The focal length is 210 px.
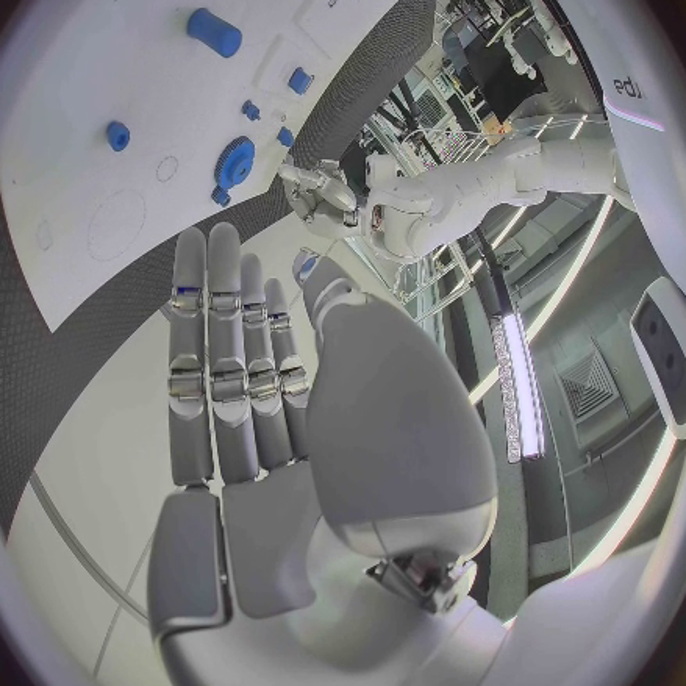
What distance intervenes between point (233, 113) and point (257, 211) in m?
0.287

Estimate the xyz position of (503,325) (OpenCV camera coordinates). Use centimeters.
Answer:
(52.7, -4.1, 57.8)

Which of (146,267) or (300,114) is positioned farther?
(300,114)

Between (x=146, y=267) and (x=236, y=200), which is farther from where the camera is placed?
(x=236, y=200)

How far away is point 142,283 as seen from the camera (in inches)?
8.06

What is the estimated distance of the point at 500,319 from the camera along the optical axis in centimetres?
59.1

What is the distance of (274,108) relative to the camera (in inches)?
7.81

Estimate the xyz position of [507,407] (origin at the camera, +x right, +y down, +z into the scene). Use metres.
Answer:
(0.486, 0.154, 0.510)

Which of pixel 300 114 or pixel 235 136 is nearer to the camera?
pixel 235 136

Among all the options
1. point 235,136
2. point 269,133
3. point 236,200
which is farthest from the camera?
point 236,200

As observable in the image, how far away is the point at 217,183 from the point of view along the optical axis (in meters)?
0.221

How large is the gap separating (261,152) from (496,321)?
0.744 metres

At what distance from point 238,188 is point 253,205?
0.365 ft

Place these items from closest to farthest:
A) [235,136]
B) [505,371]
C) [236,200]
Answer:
[235,136], [236,200], [505,371]

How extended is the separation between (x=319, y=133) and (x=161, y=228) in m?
0.364

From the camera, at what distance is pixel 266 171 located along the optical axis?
315 mm

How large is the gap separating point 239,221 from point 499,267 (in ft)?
2.627

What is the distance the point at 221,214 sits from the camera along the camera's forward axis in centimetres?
29.2

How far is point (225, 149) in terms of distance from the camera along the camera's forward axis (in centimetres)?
18.4

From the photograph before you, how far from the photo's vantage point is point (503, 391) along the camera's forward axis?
0.530 m

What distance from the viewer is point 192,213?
0.217 m

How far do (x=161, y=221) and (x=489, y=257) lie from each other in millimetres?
870

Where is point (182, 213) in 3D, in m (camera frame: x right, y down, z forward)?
(-0.199, -0.129, 0.195)
